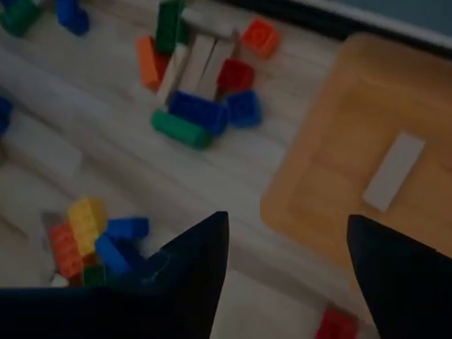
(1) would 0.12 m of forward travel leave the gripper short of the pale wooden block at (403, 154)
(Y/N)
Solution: Y
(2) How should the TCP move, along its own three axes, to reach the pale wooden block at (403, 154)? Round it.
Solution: The fingertips will meet the pale wooden block at (403, 154) after a gripper-frame move of 12 cm right, 3 cm down and 18 cm forward.
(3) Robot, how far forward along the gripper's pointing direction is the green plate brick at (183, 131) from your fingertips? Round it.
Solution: Along where the gripper points, the separation between its tips and the green plate brick at (183, 131) is 23 cm.
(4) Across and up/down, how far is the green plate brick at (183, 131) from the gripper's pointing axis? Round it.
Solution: To line the gripper up with the green plate brick at (183, 131) in its own frame, it should move 10 cm left and 2 cm down.
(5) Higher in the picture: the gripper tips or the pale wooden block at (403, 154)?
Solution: In the picture, the pale wooden block at (403, 154) appears higher than the gripper tips.
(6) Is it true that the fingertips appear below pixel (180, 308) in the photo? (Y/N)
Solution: N.
